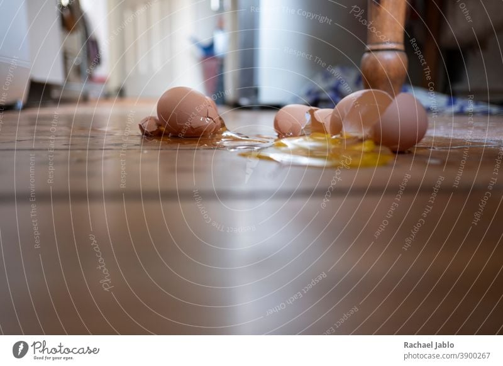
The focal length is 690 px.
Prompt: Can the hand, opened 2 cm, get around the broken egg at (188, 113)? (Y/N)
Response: N.

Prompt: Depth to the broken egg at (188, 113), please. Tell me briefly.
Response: The broken egg at (188, 113) is at a depth of 20.7 in.

